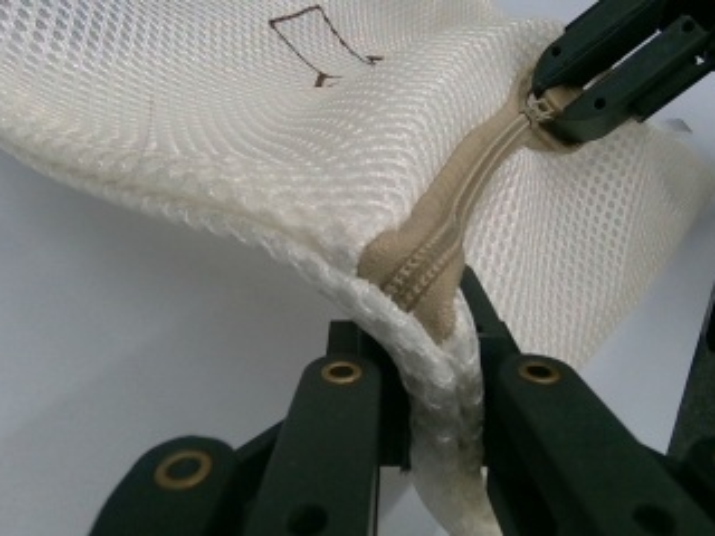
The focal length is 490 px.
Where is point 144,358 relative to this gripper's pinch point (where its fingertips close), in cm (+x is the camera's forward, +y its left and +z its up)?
(0.3, 6.2, -1.4)

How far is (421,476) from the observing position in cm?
8.4

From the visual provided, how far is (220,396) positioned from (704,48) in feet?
0.503

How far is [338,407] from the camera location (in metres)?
0.062

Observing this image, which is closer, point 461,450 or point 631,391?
point 461,450

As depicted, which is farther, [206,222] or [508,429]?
[206,222]

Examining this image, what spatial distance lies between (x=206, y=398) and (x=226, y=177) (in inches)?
2.26

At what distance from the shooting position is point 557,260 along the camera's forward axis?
165mm

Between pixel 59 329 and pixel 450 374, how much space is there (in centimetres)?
9.3

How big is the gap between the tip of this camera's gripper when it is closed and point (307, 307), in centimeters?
3.1

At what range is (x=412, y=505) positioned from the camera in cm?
10.4

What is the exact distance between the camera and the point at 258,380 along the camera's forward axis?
123 millimetres

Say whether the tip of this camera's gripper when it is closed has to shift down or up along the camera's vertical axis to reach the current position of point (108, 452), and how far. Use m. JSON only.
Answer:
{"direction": "down", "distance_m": 0.031}

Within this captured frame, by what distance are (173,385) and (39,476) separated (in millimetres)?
31

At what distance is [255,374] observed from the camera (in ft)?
0.406

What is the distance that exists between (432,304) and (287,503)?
4.2cm

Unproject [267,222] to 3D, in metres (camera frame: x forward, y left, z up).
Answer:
(0.083, 0.015, 0.008)

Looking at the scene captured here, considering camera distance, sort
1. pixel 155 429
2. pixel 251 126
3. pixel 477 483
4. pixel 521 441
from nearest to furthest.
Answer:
pixel 521 441 → pixel 477 483 → pixel 155 429 → pixel 251 126

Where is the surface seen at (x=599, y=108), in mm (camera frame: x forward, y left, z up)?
(144, -72, 48)

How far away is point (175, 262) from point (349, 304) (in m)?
0.074

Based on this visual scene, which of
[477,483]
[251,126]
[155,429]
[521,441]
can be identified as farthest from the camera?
[251,126]

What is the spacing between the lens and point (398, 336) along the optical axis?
0.074m

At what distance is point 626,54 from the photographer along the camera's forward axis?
136mm

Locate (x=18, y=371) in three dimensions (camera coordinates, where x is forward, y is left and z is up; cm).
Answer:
(10.5, 7.3, -2.3)

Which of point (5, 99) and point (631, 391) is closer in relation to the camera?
point (5, 99)

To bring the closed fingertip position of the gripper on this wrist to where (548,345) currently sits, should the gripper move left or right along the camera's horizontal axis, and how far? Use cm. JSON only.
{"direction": "right", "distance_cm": 4.9}

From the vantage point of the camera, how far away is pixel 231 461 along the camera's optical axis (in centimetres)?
5.6
